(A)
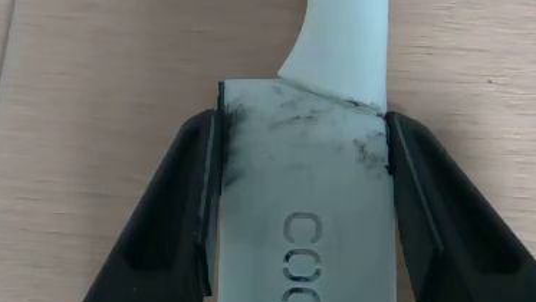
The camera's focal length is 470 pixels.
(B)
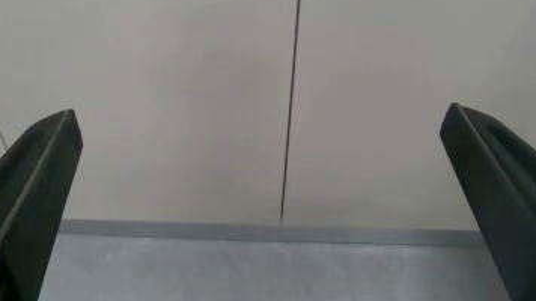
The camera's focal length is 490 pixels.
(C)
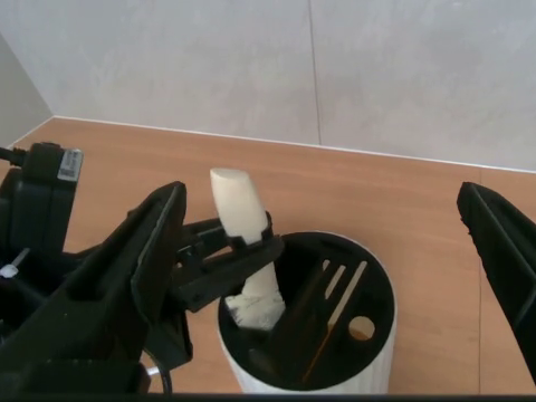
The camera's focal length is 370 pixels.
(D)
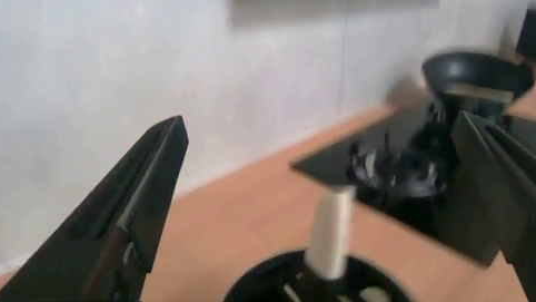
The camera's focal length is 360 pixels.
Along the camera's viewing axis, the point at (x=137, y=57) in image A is 14.4 centimeters out.
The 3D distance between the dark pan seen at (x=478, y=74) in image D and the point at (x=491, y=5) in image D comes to 57.1 centimeters.
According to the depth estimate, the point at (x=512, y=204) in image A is 13.3 centimeters from the camera.
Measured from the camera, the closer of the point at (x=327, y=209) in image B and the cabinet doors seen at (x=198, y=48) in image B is the cabinet doors seen at (x=198, y=48) in image B.
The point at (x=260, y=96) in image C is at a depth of 75.1 centimeters.
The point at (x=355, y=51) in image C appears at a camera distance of 60.2 centimeters.
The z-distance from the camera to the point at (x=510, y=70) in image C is 50.8 centimeters.
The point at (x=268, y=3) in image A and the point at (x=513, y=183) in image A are 9.2 centimeters apart.
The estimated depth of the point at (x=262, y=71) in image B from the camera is 60.4 centimeters.
